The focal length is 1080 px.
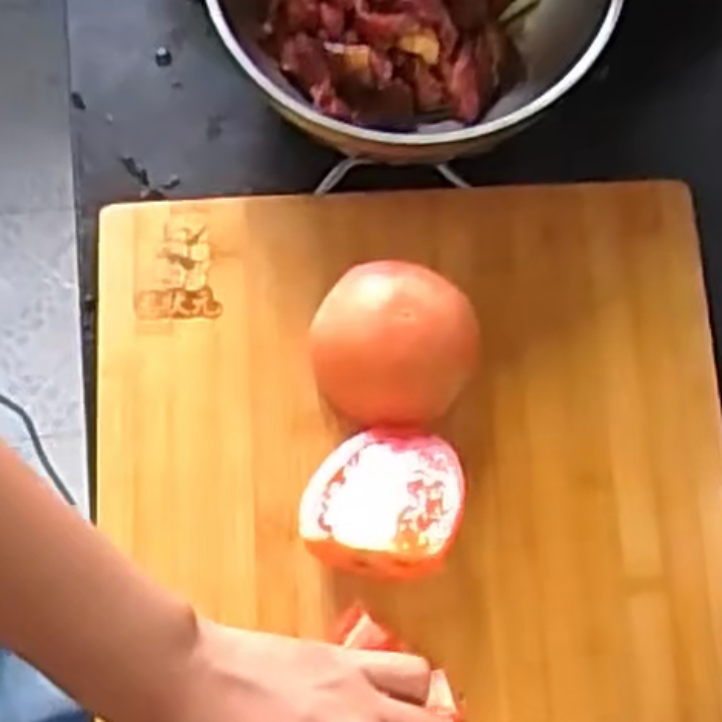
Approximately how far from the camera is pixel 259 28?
21.40 inches

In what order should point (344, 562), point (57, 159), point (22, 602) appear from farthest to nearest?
point (57, 159) > point (344, 562) > point (22, 602)

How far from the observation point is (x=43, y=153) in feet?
4.755

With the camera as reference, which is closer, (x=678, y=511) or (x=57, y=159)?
(x=678, y=511)

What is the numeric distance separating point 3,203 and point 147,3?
3.044 feet

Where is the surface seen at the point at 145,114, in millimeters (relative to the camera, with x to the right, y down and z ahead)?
(-116, -131, 582)

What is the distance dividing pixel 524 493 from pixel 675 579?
3.07 inches

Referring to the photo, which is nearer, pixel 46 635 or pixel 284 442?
pixel 46 635

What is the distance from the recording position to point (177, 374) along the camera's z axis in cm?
52.5

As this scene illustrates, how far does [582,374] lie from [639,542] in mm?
83

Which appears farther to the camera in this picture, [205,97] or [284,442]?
[205,97]

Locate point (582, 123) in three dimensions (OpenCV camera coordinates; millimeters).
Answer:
(171, -182, 848)

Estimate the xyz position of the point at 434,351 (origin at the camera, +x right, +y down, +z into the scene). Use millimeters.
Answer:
(32, -4, 474)

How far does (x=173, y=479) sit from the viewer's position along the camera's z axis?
1.688 feet

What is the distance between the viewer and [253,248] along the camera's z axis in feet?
1.766

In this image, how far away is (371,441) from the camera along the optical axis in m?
0.491

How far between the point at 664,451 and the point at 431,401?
11.5cm

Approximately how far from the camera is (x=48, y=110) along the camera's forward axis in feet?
4.727

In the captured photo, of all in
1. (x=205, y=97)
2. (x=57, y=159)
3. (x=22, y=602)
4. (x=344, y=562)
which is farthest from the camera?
(x=57, y=159)

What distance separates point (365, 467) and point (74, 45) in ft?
0.956

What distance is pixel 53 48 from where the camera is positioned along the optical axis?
144.6cm

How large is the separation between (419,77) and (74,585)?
321mm

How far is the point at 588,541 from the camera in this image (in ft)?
1.633
